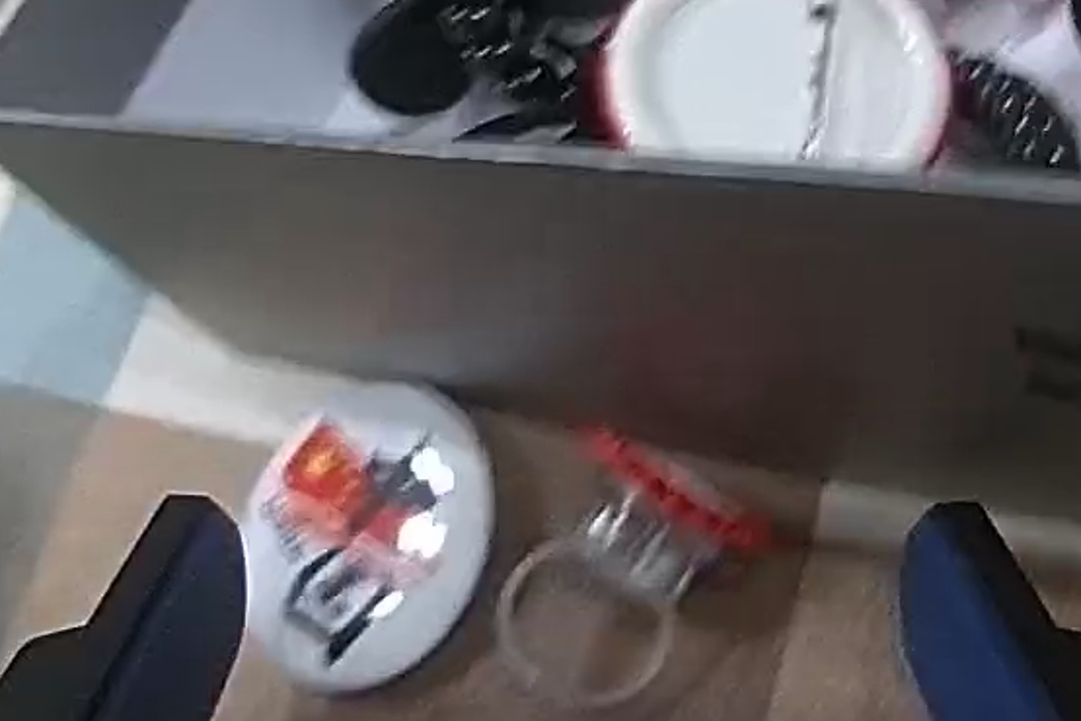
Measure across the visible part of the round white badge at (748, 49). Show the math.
Physical size ≈ 4.1 cm
Opposite edges: (607, 40), (948, 62)
Size in the image = sqrt((948 - 607)^2 + (62 - 40)^2) = 342 px
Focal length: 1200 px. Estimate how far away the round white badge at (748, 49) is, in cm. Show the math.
Depth = focal length * physical size / size in the image = 1200 * 4.1 / 342 = 14.4 cm
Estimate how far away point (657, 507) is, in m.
0.14
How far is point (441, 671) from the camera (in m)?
0.14
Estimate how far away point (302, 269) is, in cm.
13.5
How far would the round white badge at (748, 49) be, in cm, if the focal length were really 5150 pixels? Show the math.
Depth = focal length * physical size / size in the image = 5150 * 4.1 / 342 = 61.7 cm
